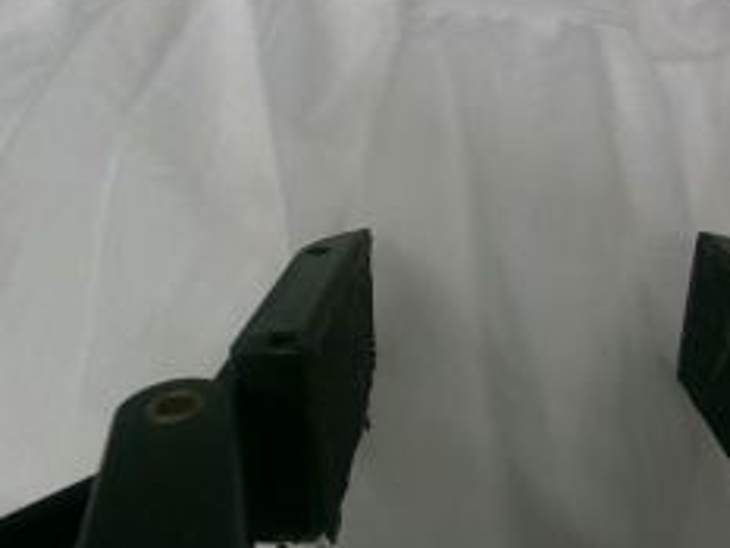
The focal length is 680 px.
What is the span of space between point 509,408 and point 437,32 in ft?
0.334

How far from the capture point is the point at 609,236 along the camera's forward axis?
0.145 metres

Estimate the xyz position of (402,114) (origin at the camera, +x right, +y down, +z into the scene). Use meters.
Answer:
(0.010, -0.039, 0.168)

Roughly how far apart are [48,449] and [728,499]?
0.429ft

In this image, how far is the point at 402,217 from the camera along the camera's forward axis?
0.154 metres

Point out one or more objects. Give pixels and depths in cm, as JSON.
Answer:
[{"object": "gathered cloth", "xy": [505, 70], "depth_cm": 17.0}]

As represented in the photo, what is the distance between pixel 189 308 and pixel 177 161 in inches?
1.50

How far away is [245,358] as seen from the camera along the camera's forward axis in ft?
0.237

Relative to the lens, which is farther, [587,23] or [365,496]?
[587,23]

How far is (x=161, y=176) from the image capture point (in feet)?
0.556

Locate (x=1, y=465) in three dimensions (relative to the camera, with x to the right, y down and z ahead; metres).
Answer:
(-0.072, 0.038, 0.150)

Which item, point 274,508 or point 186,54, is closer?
point 274,508

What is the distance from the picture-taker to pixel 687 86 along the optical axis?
0.529 feet

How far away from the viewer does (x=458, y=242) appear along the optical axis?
0.485 ft

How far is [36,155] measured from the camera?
0.587 feet

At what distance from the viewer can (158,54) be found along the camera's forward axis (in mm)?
187

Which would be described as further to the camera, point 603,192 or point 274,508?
point 603,192

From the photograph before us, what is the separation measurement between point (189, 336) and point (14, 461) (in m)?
0.042
